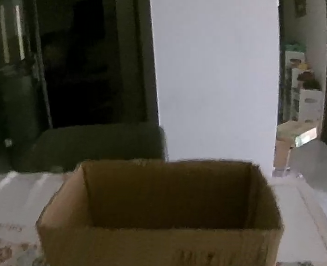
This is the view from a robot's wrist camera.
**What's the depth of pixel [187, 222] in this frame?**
38.5 cm

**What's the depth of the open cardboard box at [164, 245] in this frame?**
22.7 cm

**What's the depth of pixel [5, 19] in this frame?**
150.2 cm

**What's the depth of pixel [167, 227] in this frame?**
39.0 cm

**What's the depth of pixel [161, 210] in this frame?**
38.2 cm

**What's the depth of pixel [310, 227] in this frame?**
44.6 cm

